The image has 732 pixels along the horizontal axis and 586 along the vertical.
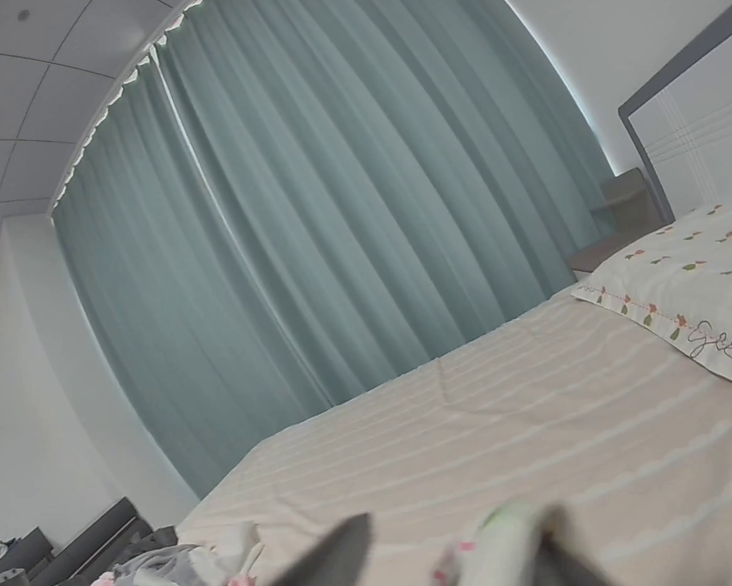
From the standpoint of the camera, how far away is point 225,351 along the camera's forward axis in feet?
5.897

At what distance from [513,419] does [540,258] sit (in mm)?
1015

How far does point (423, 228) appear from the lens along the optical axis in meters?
1.360

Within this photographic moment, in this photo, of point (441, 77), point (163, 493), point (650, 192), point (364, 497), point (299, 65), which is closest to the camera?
point (364, 497)

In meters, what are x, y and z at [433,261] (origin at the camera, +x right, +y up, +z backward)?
(0.283, 0.138, -1.363)

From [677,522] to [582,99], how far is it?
1.424 metres

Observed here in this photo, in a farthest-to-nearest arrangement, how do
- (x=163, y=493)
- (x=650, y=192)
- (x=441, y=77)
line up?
(x=163, y=493), (x=441, y=77), (x=650, y=192)

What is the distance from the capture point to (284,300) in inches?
63.61

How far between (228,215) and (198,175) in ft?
1.037

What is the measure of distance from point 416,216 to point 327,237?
1.353ft

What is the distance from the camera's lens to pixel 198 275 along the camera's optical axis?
1.775m

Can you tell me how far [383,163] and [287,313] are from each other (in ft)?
2.722

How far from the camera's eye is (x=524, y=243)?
1.266 metres

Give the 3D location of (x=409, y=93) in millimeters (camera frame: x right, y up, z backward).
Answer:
(156, 854, -1298)

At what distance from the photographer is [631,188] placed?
91.6cm

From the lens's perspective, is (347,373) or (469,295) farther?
(347,373)

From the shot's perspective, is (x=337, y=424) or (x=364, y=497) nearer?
(x=364, y=497)

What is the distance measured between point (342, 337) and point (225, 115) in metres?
1.297

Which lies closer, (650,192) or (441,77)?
(650,192)

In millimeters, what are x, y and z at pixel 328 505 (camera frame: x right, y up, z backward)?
(-83, -392, -535)

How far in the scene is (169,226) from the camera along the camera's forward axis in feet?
5.906

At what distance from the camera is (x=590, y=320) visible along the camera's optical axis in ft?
1.945

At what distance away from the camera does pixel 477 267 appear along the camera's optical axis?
130.7 centimetres
